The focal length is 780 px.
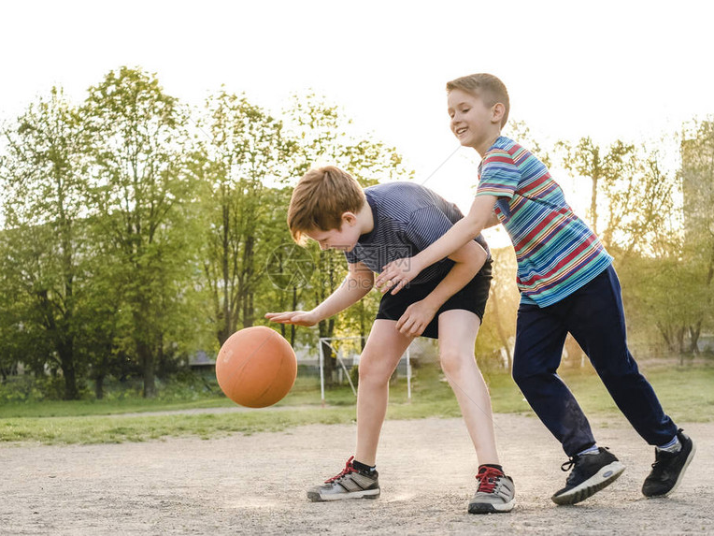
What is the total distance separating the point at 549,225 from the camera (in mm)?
3534

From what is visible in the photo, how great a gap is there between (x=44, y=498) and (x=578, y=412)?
111 inches

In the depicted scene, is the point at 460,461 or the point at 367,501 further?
the point at 460,461

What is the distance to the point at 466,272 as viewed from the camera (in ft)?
12.0

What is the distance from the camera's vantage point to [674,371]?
23077 millimetres

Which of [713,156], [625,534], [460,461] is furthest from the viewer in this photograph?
[713,156]

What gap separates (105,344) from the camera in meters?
27.4

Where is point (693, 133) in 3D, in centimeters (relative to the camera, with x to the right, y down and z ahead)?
(1026, -410, 2404)

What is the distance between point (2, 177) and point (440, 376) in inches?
624

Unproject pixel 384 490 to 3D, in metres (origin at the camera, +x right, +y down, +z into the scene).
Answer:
(0.15, 1.22, 4.27)

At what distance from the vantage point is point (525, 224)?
3565 mm

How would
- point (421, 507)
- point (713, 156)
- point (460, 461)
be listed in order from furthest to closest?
1. point (713, 156)
2. point (460, 461)
3. point (421, 507)

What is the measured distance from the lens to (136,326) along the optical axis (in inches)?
1011

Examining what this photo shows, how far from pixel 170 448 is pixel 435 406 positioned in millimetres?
6865

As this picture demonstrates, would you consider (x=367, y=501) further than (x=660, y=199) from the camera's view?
No

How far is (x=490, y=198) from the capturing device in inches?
135

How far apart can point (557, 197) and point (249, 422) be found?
8.06 meters

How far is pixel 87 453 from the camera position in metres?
7.42

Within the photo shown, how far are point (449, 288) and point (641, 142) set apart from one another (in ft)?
75.8

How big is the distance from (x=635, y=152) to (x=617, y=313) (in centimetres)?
2286

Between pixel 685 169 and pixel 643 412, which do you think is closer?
pixel 643 412

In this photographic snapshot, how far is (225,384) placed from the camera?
4.49 m

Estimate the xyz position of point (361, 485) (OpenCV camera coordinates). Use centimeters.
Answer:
(2, 111, 400)
